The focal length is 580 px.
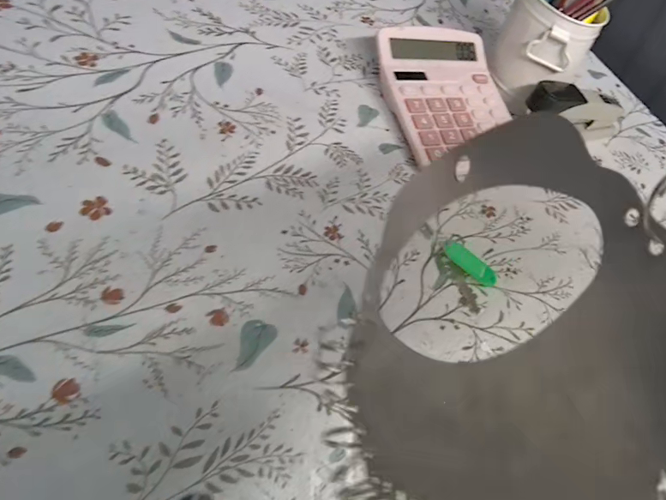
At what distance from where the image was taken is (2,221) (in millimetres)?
383

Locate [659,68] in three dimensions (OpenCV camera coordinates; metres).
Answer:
(0.424, -0.222, 0.662)

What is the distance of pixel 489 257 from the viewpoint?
0.445 m

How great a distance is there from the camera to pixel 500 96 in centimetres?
53.8

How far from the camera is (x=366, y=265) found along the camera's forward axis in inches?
16.35

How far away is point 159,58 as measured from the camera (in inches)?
19.28

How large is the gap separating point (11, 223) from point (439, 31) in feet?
1.191

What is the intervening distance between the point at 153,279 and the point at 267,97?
181 millimetres

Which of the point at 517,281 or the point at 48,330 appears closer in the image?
the point at 48,330

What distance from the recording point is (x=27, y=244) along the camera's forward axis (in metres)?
0.378

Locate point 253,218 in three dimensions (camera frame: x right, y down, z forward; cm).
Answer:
(-4.8, -2.2, 42.1)

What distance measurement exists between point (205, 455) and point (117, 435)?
0.137 feet

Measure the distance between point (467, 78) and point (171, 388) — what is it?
35.9 cm

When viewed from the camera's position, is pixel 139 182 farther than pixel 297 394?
Yes

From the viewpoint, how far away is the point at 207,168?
0.436 m

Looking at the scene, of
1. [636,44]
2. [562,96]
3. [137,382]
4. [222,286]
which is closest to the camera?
[137,382]

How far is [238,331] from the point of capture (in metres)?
0.371

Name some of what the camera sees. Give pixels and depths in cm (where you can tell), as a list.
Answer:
- key (469,264): 42.5 cm
- pink calculator (441,90): 51.6 cm
- keyring (518,429)
